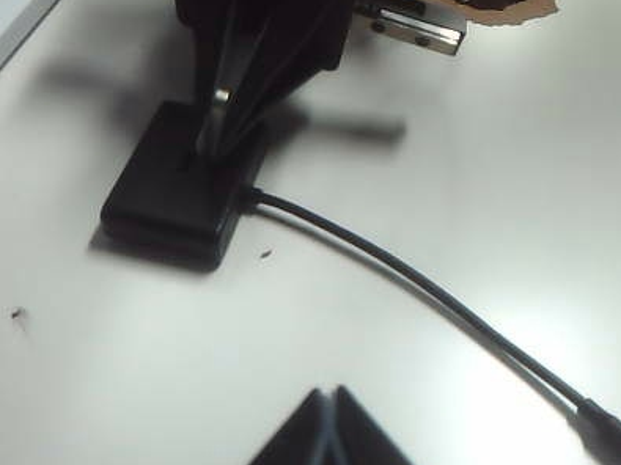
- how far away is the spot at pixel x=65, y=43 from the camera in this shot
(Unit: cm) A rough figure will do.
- ~37 centimetres
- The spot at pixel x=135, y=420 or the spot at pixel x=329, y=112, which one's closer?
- the spot at pixel x=135, y=420
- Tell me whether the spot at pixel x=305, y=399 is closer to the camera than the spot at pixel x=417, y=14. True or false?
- true
